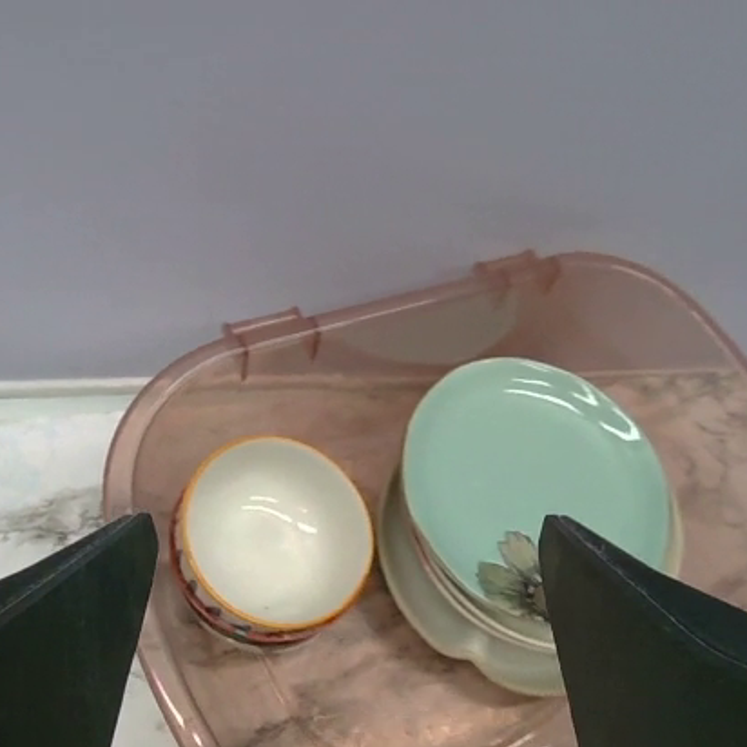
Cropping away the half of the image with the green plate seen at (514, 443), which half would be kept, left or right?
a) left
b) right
a
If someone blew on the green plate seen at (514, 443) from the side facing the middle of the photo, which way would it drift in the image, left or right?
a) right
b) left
a
